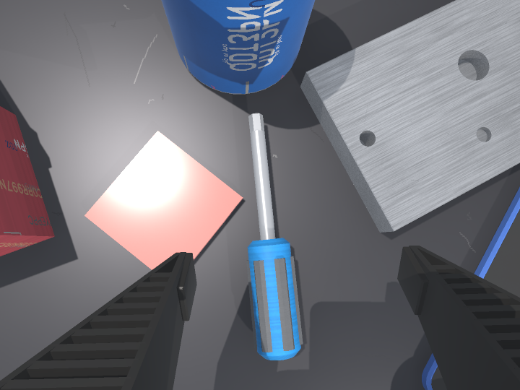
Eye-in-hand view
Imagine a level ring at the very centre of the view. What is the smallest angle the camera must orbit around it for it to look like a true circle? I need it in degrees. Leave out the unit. 8
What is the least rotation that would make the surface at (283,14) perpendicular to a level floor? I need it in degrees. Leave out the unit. 0
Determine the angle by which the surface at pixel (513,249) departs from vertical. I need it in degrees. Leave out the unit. 90
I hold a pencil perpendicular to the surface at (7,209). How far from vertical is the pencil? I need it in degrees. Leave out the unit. 90
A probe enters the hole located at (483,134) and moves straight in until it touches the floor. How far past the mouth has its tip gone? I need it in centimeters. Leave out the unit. 0.3
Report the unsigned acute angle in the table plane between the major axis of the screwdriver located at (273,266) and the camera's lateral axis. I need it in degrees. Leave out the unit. 84
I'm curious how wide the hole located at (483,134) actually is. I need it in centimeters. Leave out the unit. 0.8
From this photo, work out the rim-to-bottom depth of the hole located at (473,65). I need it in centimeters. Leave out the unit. 1.1
